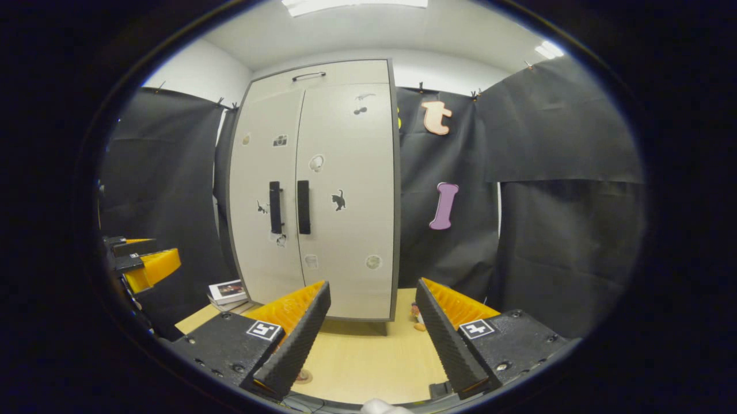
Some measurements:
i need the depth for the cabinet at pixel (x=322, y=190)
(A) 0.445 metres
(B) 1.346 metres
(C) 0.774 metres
(A)
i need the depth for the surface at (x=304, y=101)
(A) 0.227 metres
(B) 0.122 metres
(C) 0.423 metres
(C)
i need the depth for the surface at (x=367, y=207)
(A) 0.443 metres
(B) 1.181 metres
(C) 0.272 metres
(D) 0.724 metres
(A)
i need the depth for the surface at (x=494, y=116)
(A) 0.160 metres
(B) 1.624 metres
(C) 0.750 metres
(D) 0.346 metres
(C)
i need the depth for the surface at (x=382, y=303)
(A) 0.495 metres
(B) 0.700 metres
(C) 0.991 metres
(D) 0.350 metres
(A)
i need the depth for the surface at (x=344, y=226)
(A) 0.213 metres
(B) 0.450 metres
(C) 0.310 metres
(B)
